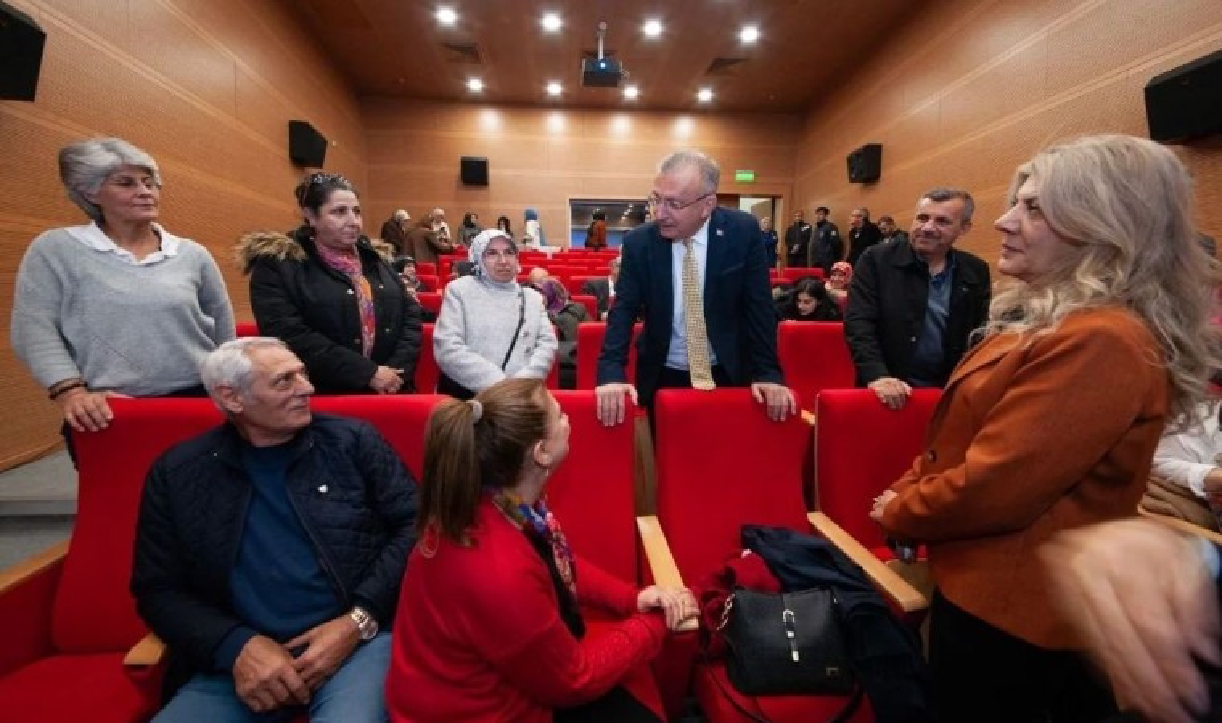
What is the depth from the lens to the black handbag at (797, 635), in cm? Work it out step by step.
Edges: (723, 645), (845, 644)
Actual size parallel to the image plane ≈ 25.5 cm
Apparent size = sqrt((845 - 723)^2 + (645 - 644)^2) = 122 px
Focal length ≈ 550 px
Depth = focal length * actual size / apparent size = 550 * 25.5 / 122 = 115.0 cm
